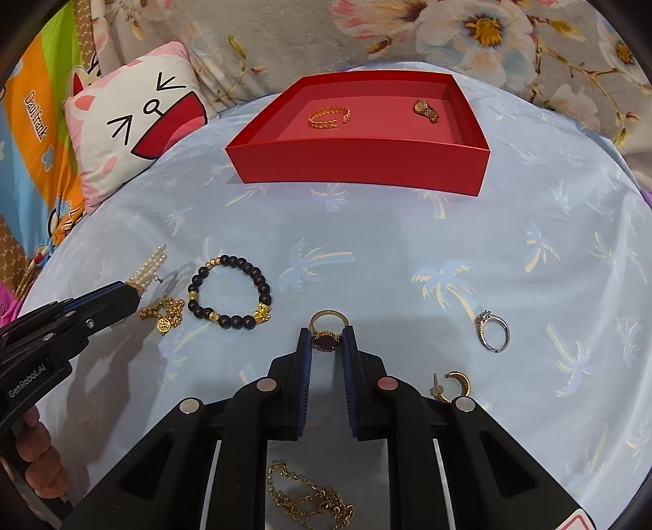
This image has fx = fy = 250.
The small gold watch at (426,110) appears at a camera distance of 26.8 centimetres.
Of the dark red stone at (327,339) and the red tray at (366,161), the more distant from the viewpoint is the red tray.
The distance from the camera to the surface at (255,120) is 24.9 centimetres.
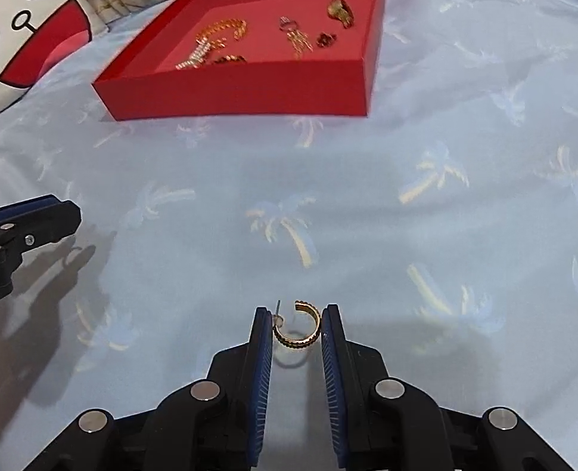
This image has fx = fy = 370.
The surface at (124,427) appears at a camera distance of 7.0 centimetres.
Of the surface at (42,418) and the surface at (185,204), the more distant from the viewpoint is the surface at (185,204).
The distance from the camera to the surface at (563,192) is 17.2 centimetres.
